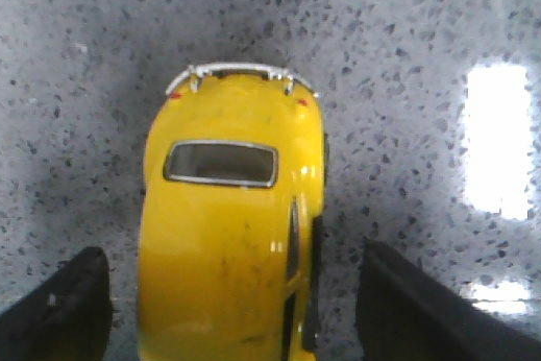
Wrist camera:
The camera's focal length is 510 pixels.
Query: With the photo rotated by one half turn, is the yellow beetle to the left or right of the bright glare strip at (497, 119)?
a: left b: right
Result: b: right
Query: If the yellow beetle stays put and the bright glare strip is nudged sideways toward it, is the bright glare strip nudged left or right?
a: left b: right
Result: a: left
